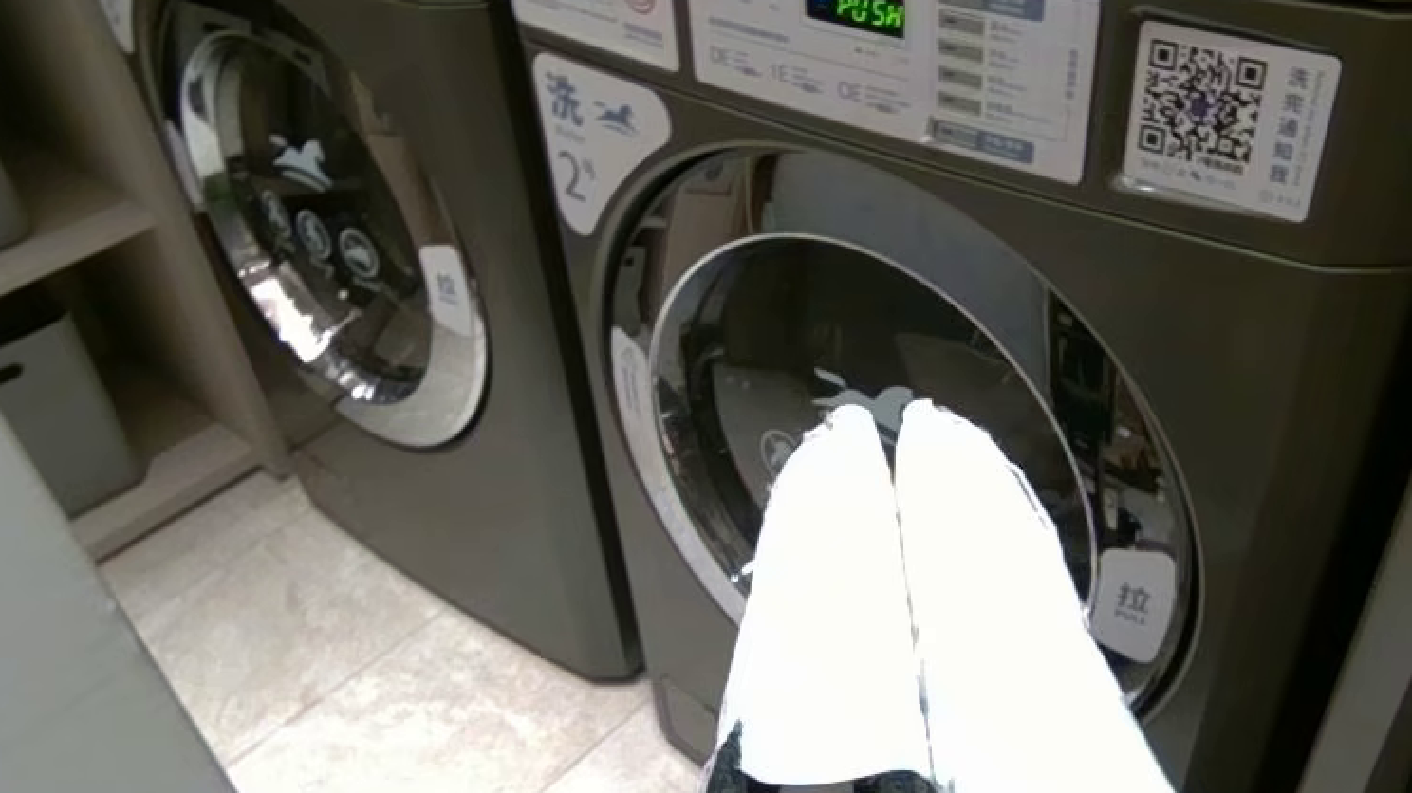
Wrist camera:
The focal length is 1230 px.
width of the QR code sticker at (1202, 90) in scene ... 6.0 centimeters
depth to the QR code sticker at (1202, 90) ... 61.5 centimeters
